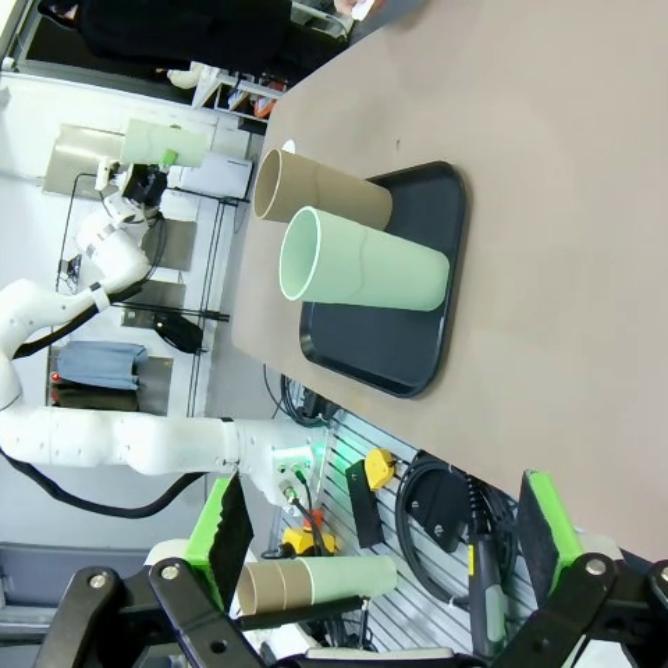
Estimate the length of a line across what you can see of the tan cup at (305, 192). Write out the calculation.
Actual size ≈ 17.1 cm
Edge pixels: (256, 180), (389, 214)
Size in pixels = √((389 - 256)² + (214 - 180)²) = 137 px
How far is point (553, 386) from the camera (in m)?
0.395
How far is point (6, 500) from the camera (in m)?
3.503
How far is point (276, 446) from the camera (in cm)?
98.4
